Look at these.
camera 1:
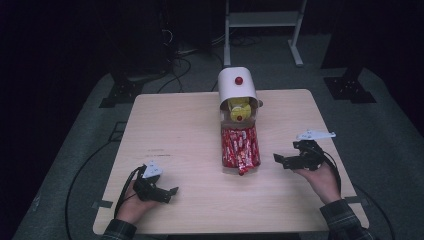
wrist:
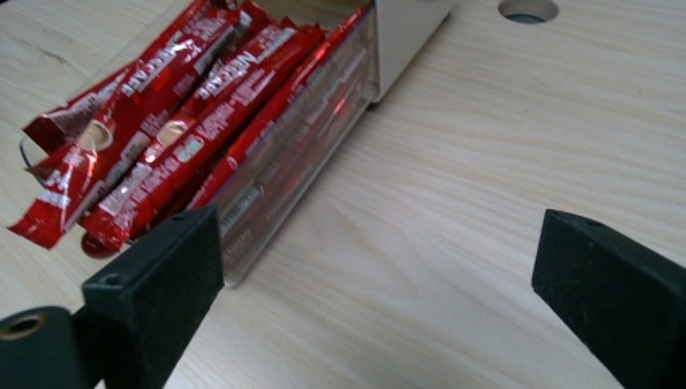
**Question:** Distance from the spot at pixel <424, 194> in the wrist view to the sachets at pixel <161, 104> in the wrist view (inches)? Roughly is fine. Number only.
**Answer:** 6

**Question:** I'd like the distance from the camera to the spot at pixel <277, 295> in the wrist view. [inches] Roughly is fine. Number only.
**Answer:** 7

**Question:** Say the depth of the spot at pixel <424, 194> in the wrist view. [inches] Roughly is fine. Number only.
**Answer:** 8

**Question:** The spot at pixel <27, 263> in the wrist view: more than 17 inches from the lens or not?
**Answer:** No.

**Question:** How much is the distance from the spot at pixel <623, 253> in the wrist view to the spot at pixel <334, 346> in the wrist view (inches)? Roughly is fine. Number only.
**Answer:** 5

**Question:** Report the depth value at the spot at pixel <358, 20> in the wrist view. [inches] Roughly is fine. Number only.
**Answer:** 7

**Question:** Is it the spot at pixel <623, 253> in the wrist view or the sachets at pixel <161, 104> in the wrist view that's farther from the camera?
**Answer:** sachets at pixel <161, 104> in the wrist view

